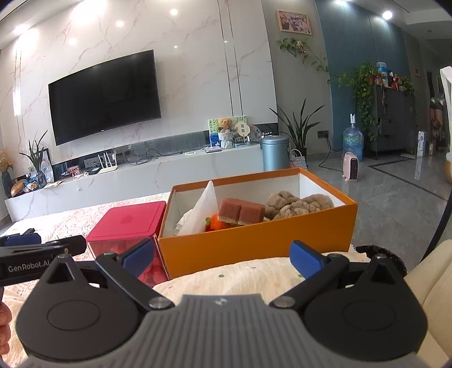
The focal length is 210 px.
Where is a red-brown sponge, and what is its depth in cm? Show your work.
Position in the image: (234, 211)
Edge pixels: (219, 208), (263, 216)
Size in pixels = √((263 - 219)² + (216 - 208)²) = 45 px
Actual size ≈ 6.9 cm
Distance = focal length · actual size / size in pixels = 210 · 6.9 / 45 = 32.2 cm
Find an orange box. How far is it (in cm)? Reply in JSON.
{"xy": [327, 230], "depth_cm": 27.2}
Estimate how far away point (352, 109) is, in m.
2.126
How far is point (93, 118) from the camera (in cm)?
167.1
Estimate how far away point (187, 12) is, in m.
1.531
